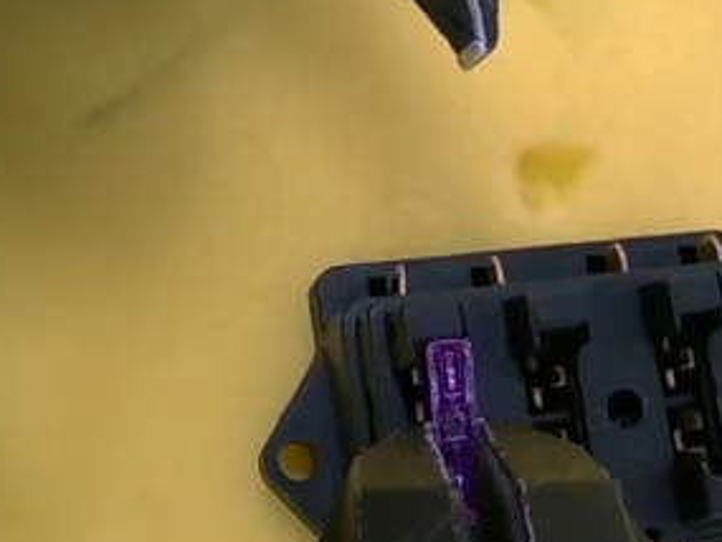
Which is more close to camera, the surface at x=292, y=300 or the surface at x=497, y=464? surface at x=497, y=464
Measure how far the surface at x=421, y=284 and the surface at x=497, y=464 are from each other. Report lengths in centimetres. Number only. 6.8
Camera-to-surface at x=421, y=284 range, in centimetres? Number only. 14.9
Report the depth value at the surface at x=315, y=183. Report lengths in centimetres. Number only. 15.7
